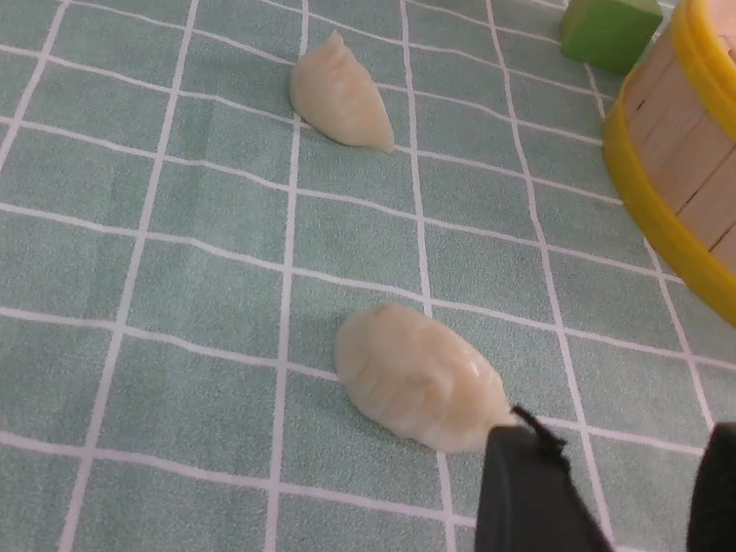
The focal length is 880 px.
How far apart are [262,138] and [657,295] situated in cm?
15.8

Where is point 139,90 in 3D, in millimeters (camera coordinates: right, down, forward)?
(-85, -70, 323)

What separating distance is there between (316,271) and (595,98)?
205 mm

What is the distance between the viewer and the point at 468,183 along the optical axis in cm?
34.9

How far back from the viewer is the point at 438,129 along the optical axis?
0.368 metres

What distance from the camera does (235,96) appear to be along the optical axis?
0.339m

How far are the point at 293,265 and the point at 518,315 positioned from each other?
0.260 feet

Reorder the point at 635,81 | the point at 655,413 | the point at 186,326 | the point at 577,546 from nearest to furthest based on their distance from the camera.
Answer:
the point at 577,546
the point at 186,326
the point at 655,413
the point at 635,81

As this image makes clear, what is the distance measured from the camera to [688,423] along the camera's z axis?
0.298 m

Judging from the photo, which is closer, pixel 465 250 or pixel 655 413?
pixel 655 413

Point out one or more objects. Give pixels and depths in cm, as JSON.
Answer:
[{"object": "whitish pleated crescent dumpling", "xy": [416, 377], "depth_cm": 25.6}]

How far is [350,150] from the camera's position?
1.114 ft

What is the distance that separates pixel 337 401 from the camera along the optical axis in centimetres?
25.4

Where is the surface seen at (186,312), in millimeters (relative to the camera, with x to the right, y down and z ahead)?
(-54, 11, 257)

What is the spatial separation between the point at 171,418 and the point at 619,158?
0.765ft

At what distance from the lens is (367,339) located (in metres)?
0.271

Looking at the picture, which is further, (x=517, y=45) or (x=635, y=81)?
(x=517, y=45)

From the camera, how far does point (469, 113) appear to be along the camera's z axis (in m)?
0.385
